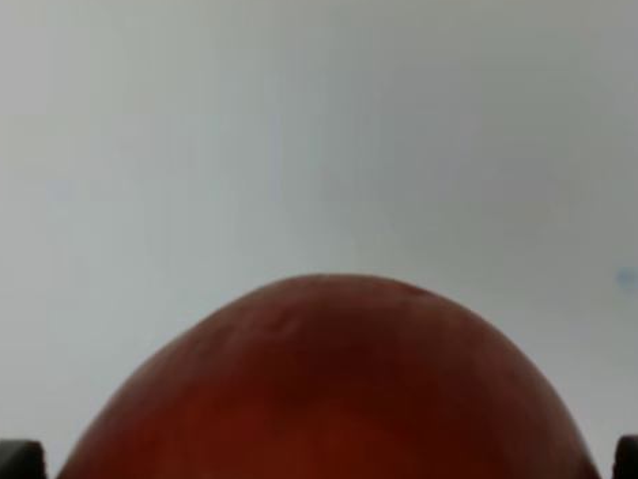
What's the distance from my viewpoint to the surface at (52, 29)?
9.7 inches.

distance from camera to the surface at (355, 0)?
9.2 inches.

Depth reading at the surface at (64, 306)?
10.5 inches.

